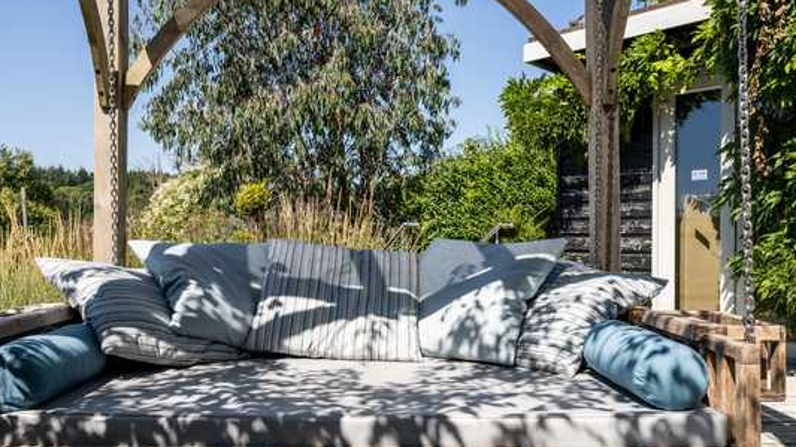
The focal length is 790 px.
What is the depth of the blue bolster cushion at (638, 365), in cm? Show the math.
Edges: (584, 339), (707, 392)
Actual size ≈ 39.2 cm
Size in the image = √((707 - 584)² + (392 - 339)²) = 134 px
Depth = focal length × actual size / size in the image = 790 × 39.2 / 134 = 231.1 cm
